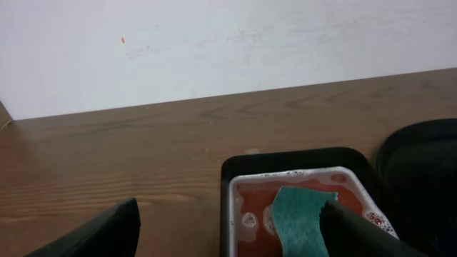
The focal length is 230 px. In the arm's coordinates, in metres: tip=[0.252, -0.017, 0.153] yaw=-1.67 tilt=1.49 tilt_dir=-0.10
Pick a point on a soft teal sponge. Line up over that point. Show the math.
Soft teal sponge: at (298, 203)
Spot straight below the gripper: below the image
Gap right in the image ~ 0.064 m
Gap up in the image ~ 0.112 m
Image right, in the arm's axes = (cos(yaw), sin(yaw)) = (cos(-1.67), sin(-1.67)) = (-0.099, -0.995)
Image up, in the arm's axes = (-sin(yaw), cos(yaw)) = (0.995, -0.099)
Move = gap right * image right + gap up * image up = 0.064 * (-0.099, -0.995) + 0.112 * (0.995, -0.099) = (0.105, -0.075) m
Target = tip + move = (0.252, -0.017) + (0.105, -0.075) = (0.357, -0.092) m
Distance to move = sqrt(0.105**2 + (-0.075)**2) = 0.129 m
Lined up before moving (within 0.02 m)? 0.129 >= 0.02, so no
